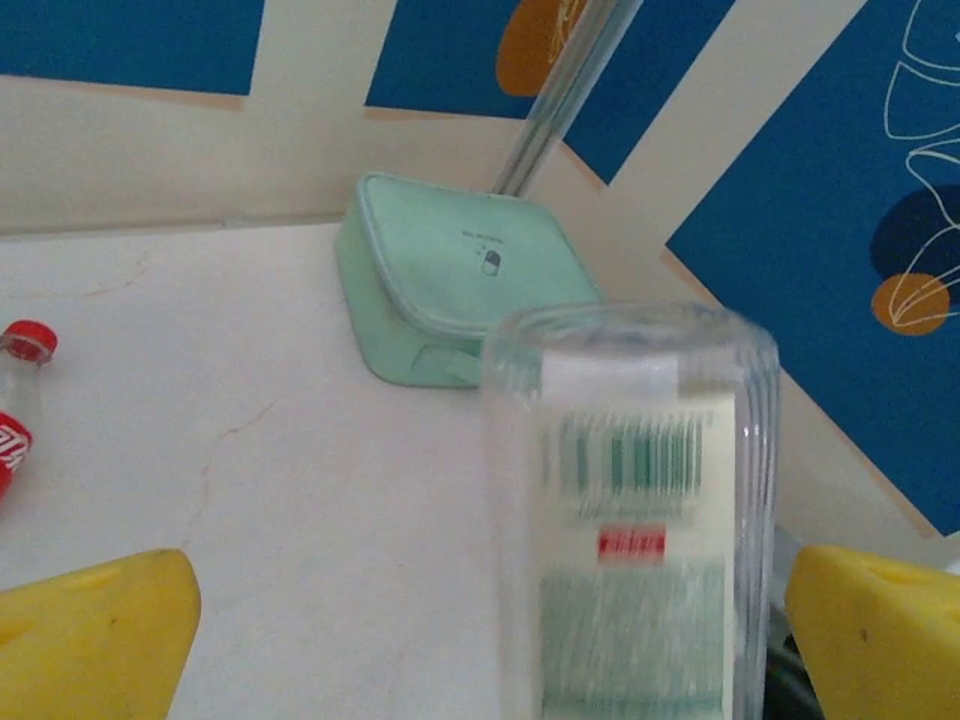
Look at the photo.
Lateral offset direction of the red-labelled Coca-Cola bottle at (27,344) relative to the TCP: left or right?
left
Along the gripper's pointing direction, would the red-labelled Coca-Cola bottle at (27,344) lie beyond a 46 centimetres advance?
no
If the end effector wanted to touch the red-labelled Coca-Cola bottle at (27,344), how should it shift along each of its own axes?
left 30.9 centimetres, then down 8.9 centimetres, then forward 28.7 centimetres
